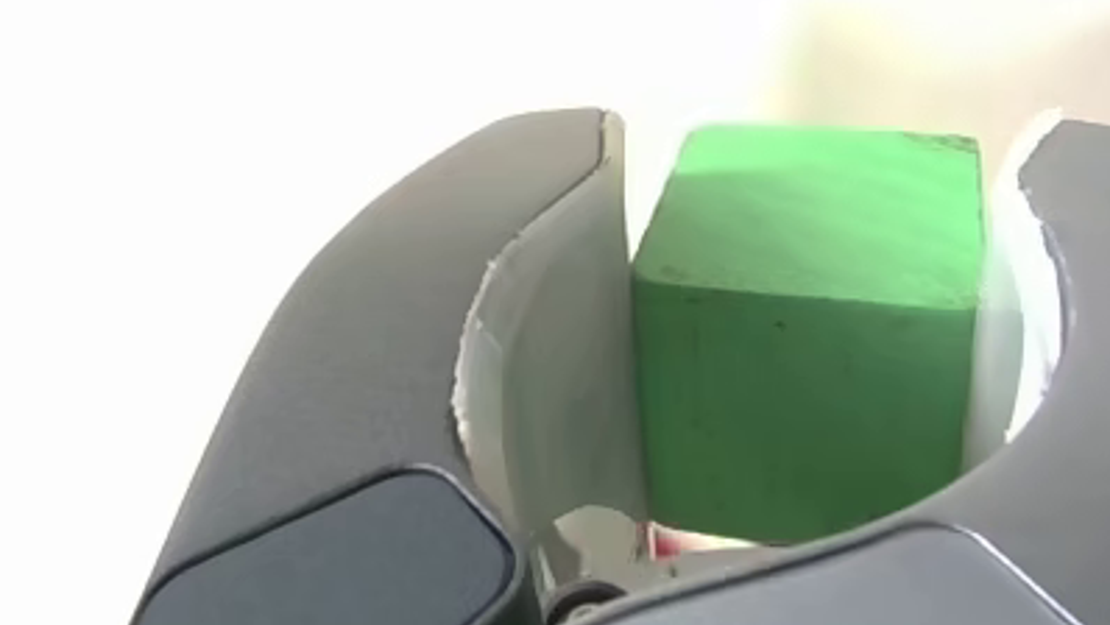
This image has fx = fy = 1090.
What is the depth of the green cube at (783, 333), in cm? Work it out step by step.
Physical size ≈ 3.3 cm
Edge pixels: (634, 328), (971, 341)
Size in pixels = √((971 - 634)² + (341 - 328)²) = 337 px
Distance = focal length × physical size / size in pixels = 1090 × 3.3 / 337 = 10.7 cm
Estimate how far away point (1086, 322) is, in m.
0.075
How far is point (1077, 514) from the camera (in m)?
0.062
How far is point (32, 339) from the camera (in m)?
0.270
